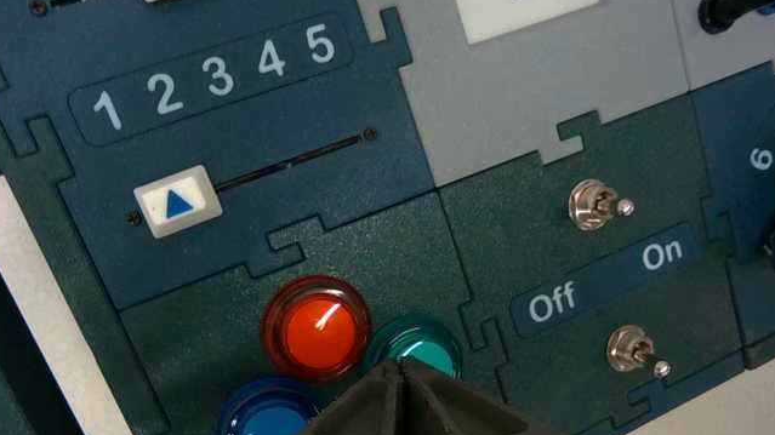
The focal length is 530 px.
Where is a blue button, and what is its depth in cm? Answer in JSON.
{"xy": [262, 427], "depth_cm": 14.9}
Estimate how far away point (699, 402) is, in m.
0.308
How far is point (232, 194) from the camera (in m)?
0.146
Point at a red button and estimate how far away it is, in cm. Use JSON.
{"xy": [317, 331], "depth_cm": 14.9}
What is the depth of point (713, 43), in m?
0.179
